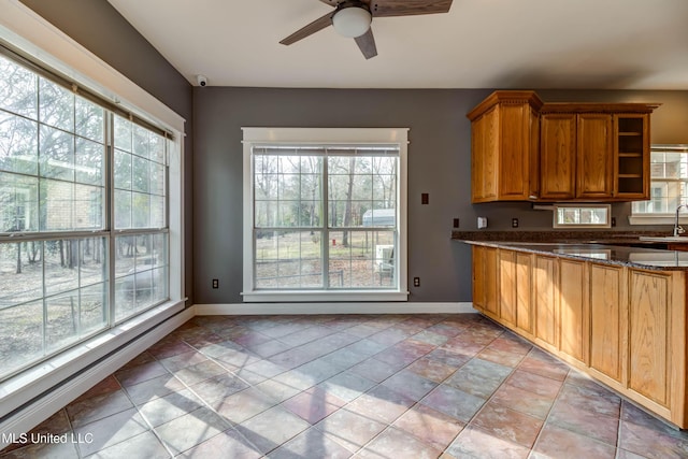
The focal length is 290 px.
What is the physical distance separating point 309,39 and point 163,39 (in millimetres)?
1255

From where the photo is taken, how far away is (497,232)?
347 cm

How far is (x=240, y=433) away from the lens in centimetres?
148

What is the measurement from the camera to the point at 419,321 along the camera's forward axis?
3146mm

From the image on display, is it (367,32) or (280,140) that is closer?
(367,32)

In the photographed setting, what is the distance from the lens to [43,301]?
1.70 metres

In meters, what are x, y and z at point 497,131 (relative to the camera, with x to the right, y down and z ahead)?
(1.57, -1.00, 2.96)

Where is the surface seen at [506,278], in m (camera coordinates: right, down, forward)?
(1.57, 0.48, 2.77)

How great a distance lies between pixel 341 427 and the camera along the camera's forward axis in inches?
60.1

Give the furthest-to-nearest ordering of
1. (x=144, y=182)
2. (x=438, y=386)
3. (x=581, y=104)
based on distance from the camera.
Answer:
(x=581, y=104) > (x=144, y=182) > (x=438, y=386)

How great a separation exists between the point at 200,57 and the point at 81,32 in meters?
1.07

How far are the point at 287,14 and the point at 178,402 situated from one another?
2.80 m

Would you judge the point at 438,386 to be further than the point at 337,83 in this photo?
No

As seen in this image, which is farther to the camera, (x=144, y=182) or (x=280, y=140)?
(x=280, y=140)

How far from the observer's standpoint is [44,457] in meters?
1.35

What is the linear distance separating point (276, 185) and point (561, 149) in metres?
3.23

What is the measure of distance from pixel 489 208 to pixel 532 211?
0.52 metres

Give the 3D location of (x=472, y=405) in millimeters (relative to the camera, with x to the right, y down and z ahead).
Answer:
(768, 1054, 1723)

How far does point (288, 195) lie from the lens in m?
3.42

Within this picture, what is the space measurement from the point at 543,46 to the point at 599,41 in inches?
17.6

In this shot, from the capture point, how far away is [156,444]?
1414 millimetres

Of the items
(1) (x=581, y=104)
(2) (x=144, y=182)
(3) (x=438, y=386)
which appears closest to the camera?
(3) (x=438, y=386)

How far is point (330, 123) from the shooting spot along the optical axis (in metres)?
3.38
